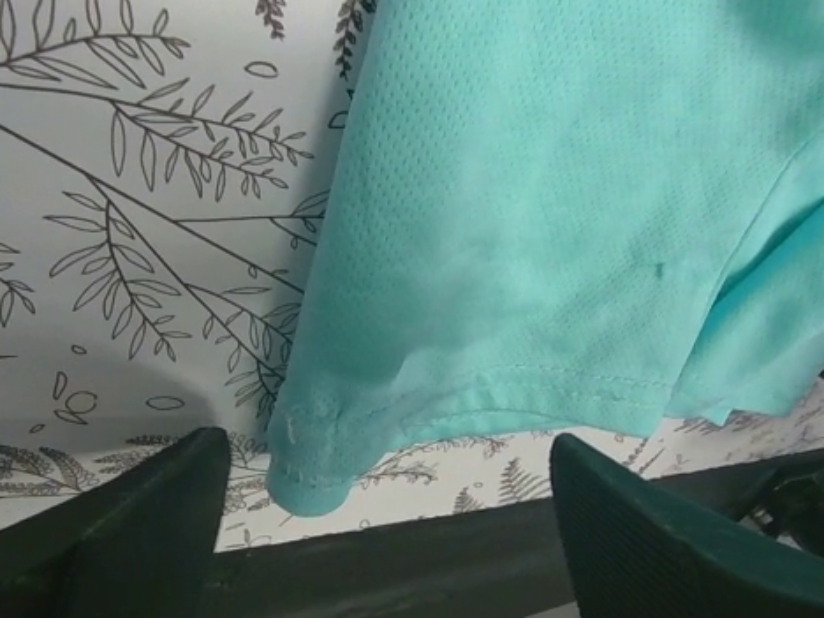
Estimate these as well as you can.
Q: Tell me the sideways offset of the fabric at (636, 182) relative to the end effector. Answer in cm. Number only. Positive means left.
A: -5.6
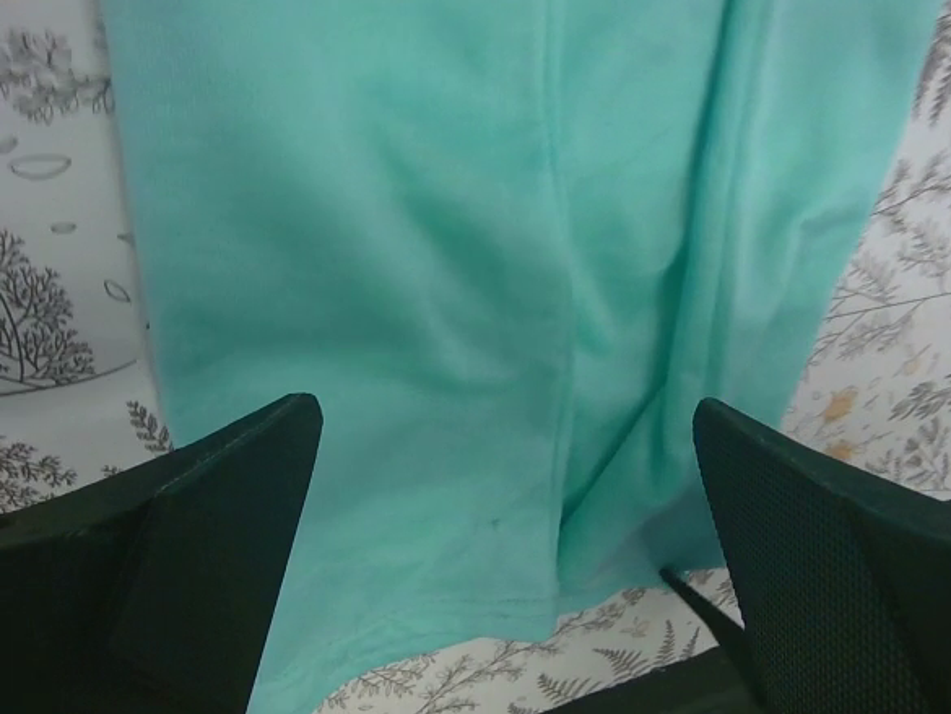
Q: Tell me the sideways offset of the mint fabric at (511, 197) relative to the end effector. Answer in cm. Number only. Count left as positive.
A: -0.2
